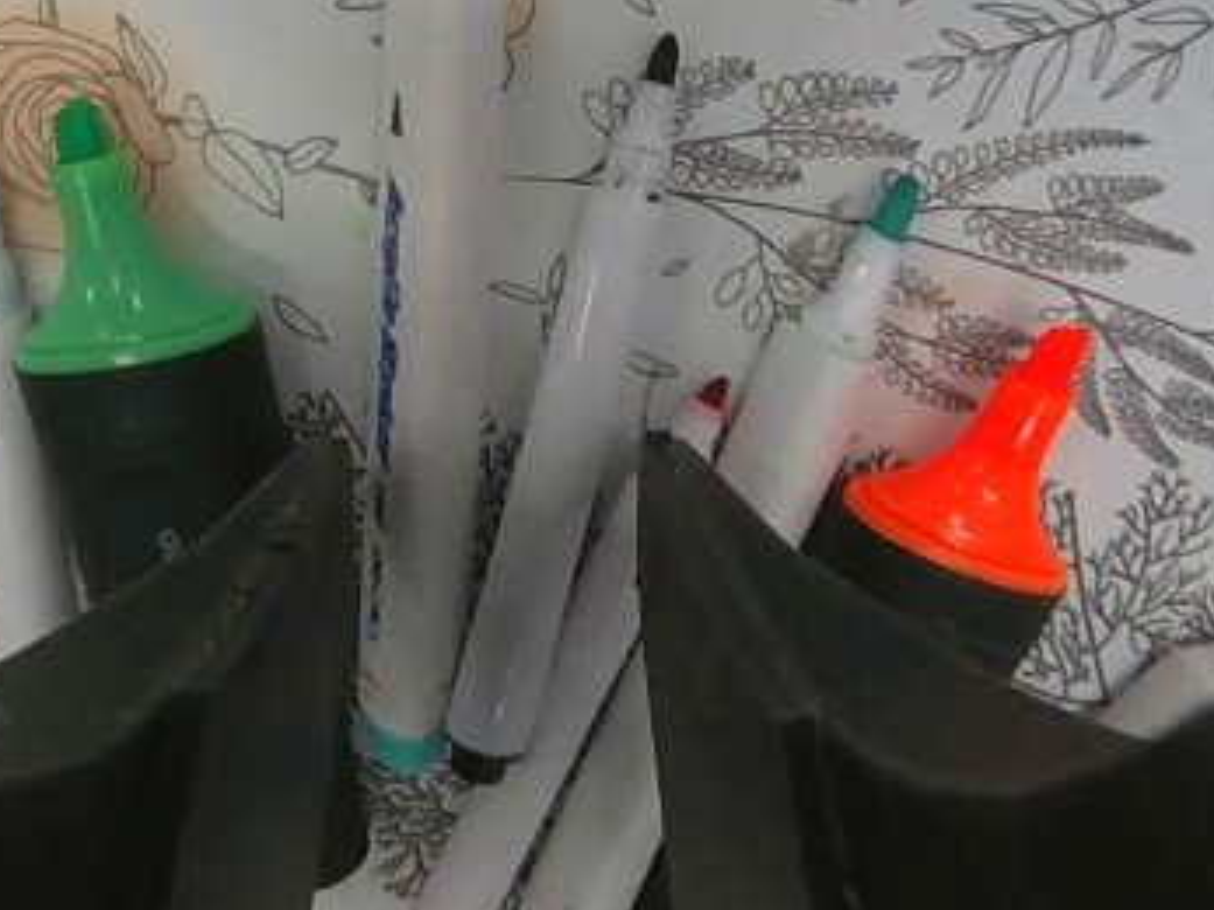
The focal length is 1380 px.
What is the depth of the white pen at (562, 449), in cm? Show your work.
Physical size ≈ 9.0 cm
Edge pixels: (475, 778), (672, 40)
Size in pixels = √((672 - 475)² + (778 - 40)²) = 764 px
Distance = focal length × physical size / size in pixels = 1380 × 9.0 / 764 = 16.3 cm
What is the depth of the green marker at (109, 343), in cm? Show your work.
Physical size ≈ 2.5 cm
Edge pixels: (20, 371), (244, 301)
Size in pixels = √((244 - 20)² + (371 - 301)²) = 235 px
Distance = focal length × physical size / size in pixels = 1380 × 2.5 / 235 = 14.7 cm
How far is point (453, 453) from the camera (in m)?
0.155
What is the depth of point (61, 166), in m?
0.148
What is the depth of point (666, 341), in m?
0.159
